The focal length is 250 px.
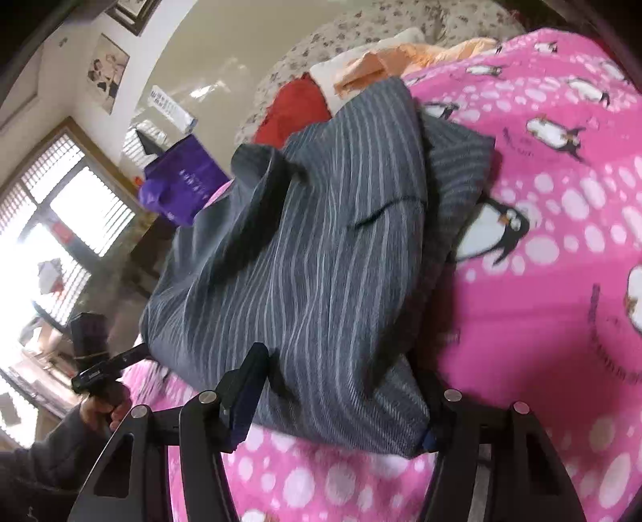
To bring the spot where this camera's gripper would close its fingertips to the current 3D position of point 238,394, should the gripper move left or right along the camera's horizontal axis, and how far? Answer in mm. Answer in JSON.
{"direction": "left", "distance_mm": 32}

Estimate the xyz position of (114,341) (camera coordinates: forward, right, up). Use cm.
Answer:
(186.9, -219.5, -60.0)

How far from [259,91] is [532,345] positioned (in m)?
1.21

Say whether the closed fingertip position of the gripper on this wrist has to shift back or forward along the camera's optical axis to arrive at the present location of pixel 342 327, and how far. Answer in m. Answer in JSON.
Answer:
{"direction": "back", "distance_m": 0.038}

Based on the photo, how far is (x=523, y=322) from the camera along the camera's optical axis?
3.10 inches

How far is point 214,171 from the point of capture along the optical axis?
71.9 cm

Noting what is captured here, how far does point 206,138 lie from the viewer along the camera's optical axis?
4.440 ft

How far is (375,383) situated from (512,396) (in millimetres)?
58

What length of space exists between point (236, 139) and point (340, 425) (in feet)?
4.18

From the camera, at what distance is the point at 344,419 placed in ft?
0.27

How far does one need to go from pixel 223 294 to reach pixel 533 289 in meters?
0.18

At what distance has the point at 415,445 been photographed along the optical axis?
69 millimetres

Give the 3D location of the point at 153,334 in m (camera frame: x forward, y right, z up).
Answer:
(0.235, -0.197, -0.058)

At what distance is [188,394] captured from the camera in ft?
0.67

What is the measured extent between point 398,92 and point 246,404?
0.774ft

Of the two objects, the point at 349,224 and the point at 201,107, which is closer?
the point at 349,224

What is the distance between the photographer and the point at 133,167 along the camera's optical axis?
1.78 m

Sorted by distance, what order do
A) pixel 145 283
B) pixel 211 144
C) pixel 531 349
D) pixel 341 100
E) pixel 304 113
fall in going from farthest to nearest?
1. pixel 145 283
2. pixel 211 144
3. pixel 304 113
4. pixel 341 100
5. pixel 531 349

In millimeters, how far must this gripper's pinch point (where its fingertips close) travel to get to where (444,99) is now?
243

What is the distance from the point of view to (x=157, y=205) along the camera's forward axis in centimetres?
67.7

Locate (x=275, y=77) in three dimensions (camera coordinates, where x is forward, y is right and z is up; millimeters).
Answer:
(735, -194, 846)

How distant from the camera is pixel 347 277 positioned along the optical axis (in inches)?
3.91

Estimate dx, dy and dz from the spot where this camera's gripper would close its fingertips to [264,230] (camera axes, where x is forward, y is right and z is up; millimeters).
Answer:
(44, -44, 76)

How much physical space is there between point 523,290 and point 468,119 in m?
0.15

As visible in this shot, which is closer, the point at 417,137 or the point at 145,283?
the point at 417,137

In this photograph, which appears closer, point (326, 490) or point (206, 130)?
point (326, 490)

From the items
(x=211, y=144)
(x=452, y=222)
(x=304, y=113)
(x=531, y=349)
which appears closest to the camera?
(x=531, y=349)
